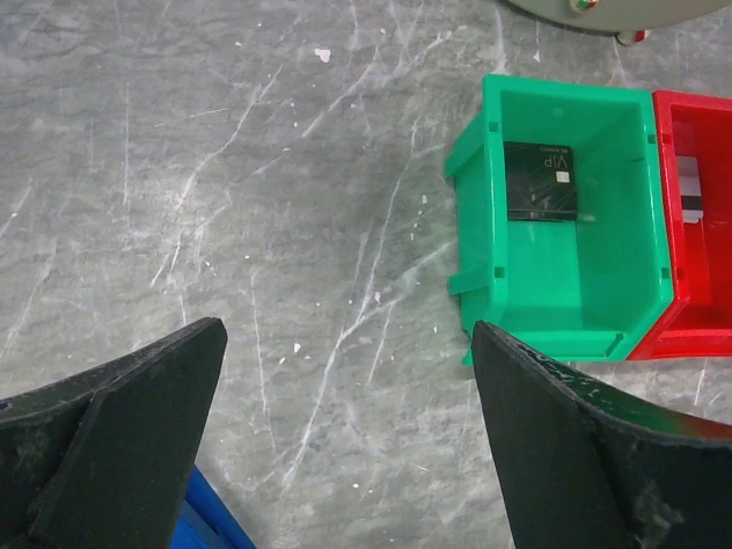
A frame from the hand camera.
Operator: What's the depth to the table at [227, 168]? Use a full sentence.
Robot: The range from the camera to the table at [227, 168] is 32.3 cm.
Operator: What's the depth to the black card at [539, 181]? Use a full sentence.
Robot: The range from the camera to the black card at [539, 181] is 35.5 cm.
Operator: What's the depth to the green bin at [573, 286]? Use a full sentence.
Robot: The range from the camera to the green bin at [573, 286] is 35.4 cm.
Operator: What's the depth to point [628, 20]? Use a full sentence.
Robot: The range from the camera to point [628, 20] is 35.1 cm.
Operator: What's the depth to point [307, 445]? Use a full sentence.
Robot: The range from the camera to point [307, 445] is 30.6 cm.
Operator: What's the depth to point [273, 396]? Use a full sentence.
Robot: The range from the camera to point [273, 396] is 30.7 cm.
Operator: is point [585, 225] more distant from the lens than point [492, 205]
Robot: Yes.
